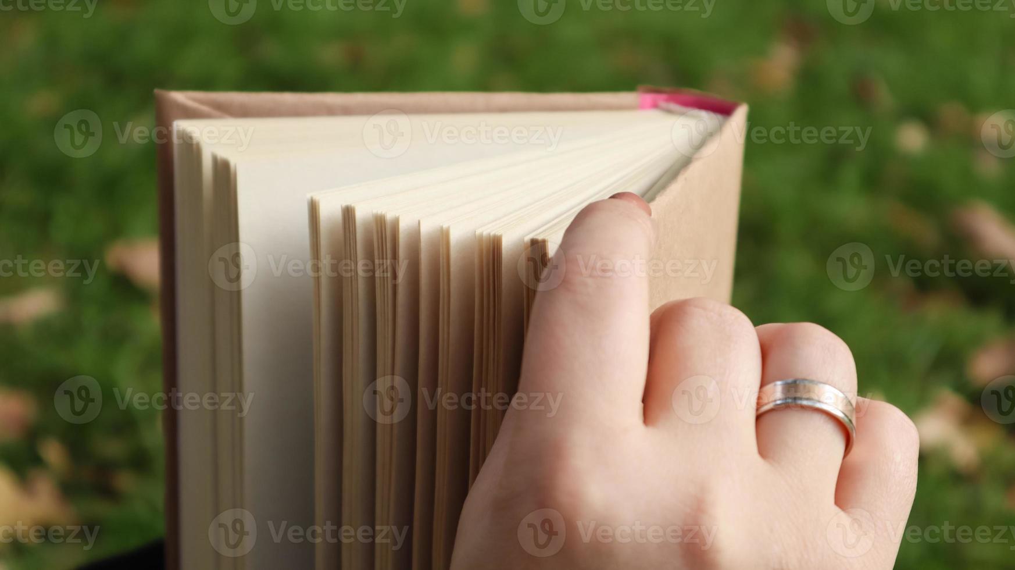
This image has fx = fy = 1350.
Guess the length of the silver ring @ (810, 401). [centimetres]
Somewhere around 2.0 centimetres.
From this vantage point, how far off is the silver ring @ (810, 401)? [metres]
Roughly 0.275 metres.
